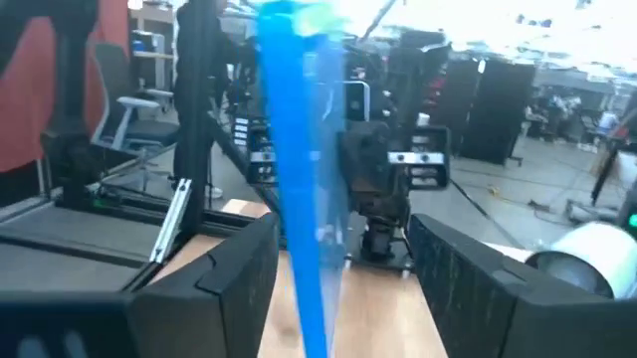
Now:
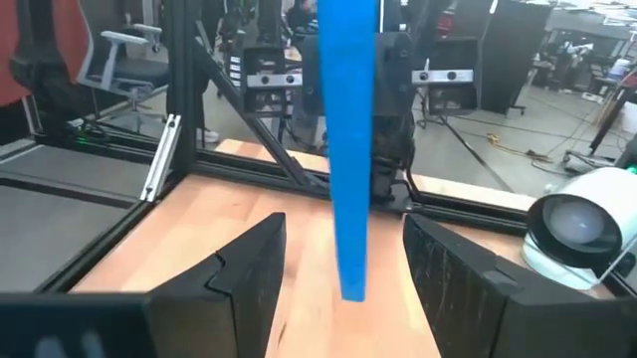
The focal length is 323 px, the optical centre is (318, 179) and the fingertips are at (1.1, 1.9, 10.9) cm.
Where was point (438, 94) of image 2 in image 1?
[415, 172]
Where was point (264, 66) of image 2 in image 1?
[265, 143]
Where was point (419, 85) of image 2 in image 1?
[397, 164]
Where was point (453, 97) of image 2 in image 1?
[428, 175]
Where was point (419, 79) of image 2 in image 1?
[397, 159]
